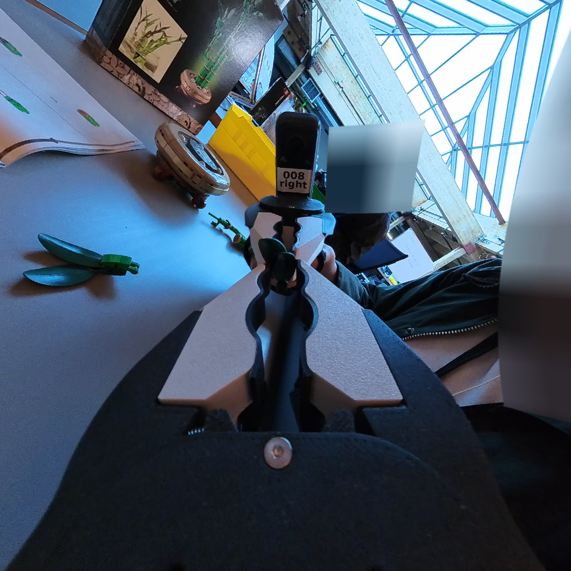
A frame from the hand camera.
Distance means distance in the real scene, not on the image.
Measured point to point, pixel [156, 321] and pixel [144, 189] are 17 cm apart.
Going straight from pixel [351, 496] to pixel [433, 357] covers 32 cm.
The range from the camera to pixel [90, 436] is 6 cm.
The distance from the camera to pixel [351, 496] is 4 cm.
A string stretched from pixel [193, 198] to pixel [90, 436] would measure 32 cm.
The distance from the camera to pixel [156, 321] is 18 cm.
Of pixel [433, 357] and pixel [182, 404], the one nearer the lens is pixel [182, 404].
